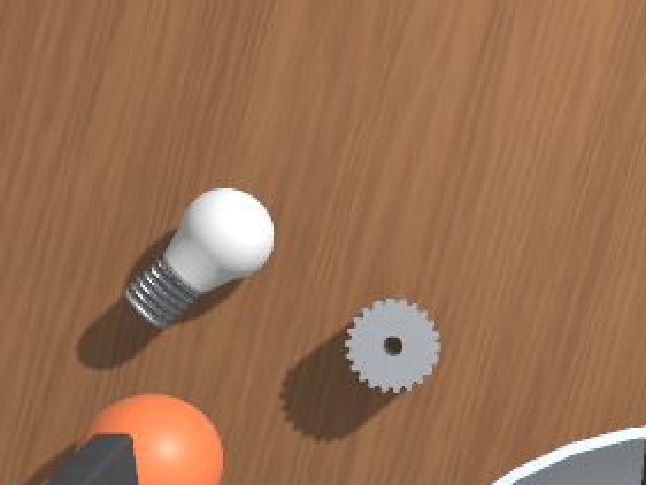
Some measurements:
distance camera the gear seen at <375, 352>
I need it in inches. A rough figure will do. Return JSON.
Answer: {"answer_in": 10}
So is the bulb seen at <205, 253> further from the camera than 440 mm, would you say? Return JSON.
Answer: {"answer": false}
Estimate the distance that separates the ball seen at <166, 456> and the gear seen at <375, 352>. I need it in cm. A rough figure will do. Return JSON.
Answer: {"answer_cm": 7}
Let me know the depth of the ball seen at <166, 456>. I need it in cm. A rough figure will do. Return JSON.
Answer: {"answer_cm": 24}
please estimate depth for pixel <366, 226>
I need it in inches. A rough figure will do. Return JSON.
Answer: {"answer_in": 11}
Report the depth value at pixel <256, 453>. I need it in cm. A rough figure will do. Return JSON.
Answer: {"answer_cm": 27}
